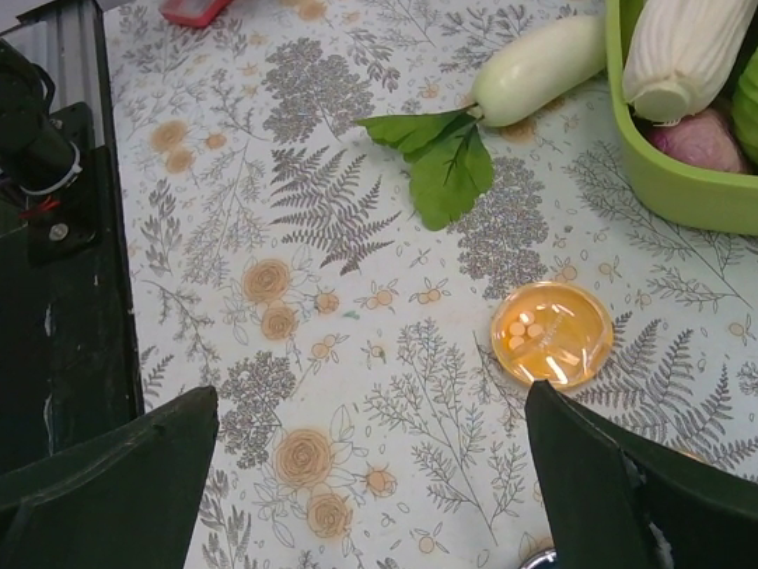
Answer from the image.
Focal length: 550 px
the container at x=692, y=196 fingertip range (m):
0.282
